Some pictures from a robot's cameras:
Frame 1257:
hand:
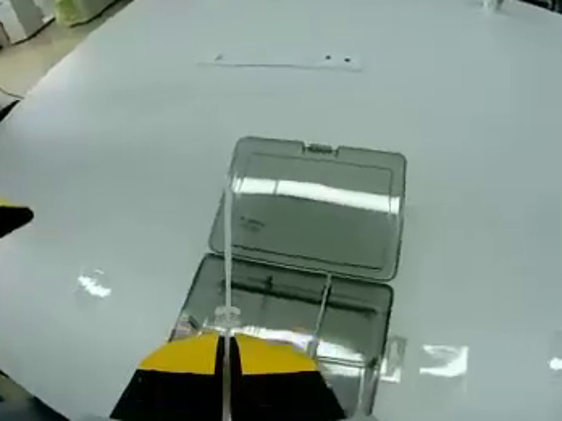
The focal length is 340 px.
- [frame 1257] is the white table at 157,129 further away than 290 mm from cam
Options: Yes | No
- Yes
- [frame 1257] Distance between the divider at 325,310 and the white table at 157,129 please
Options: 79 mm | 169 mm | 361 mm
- 361 mm
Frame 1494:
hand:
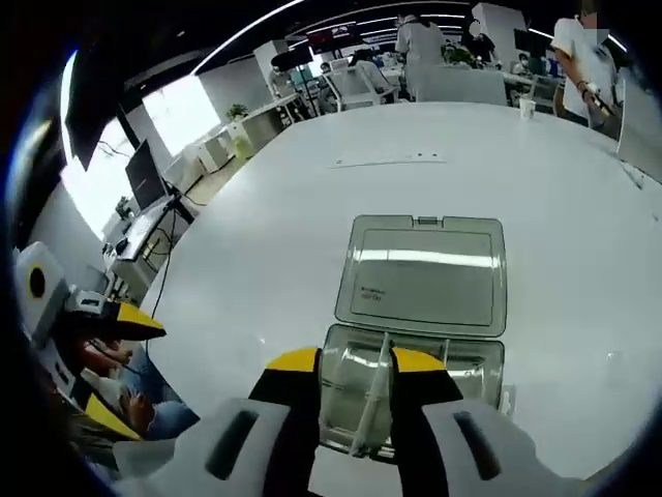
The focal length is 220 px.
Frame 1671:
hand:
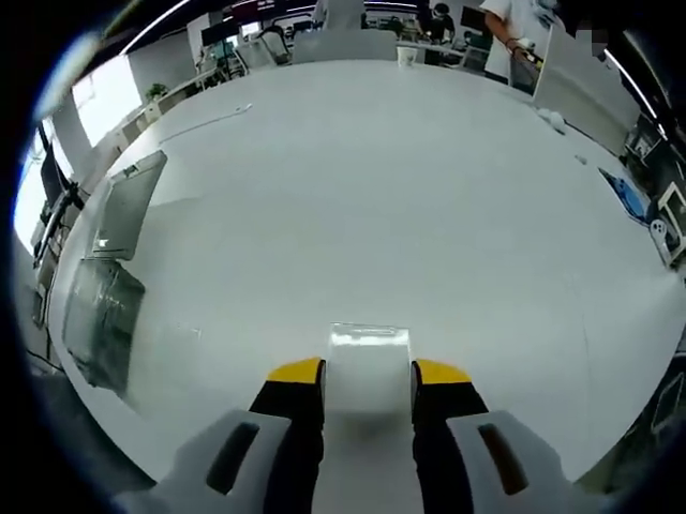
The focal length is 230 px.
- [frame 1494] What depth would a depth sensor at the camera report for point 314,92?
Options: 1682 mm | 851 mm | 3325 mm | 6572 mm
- 3325 mm
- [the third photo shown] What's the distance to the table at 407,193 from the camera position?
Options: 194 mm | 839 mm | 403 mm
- 194 mm
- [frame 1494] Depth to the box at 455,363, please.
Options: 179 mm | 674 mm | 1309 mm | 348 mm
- 179 mm
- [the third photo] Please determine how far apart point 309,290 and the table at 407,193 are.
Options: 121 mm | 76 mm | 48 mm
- 121 mm
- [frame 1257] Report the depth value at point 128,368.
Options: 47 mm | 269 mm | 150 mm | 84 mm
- 269 mm
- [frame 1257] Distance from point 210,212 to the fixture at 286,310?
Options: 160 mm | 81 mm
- 160 mm
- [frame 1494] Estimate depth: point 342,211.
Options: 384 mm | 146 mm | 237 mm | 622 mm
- 384 mm
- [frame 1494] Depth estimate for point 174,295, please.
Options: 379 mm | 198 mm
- 379 mm
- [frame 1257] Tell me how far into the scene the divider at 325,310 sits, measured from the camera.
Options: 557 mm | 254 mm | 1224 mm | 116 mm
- 254 mm
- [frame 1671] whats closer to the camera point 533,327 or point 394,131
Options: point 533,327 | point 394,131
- point 533,327
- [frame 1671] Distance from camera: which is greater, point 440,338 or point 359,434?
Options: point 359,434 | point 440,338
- point 440,338
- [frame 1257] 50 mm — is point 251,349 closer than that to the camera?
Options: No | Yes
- No
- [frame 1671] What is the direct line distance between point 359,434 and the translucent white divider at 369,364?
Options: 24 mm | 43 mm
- 43 mm
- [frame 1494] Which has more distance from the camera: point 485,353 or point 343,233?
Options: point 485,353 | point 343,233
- point 343,233
